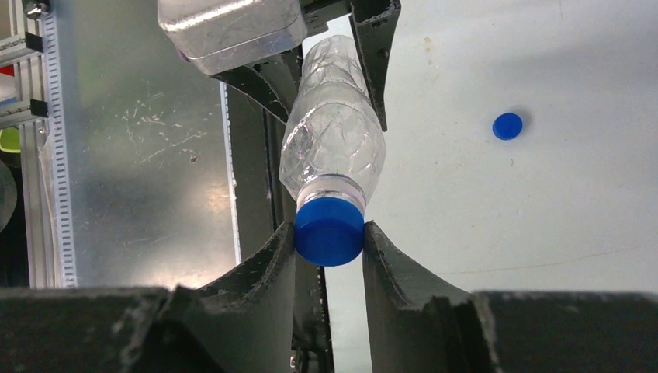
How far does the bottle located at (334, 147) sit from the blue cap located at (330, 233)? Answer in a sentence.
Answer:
The distance of the blue cap located at (330, 233) from the bottle located at (334, 147) is about 0.053 metres.
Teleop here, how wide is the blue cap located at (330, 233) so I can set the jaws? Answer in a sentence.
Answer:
A gripper closing on the blue cap located at (330, 233) needs an opening of about 0.027 metres.
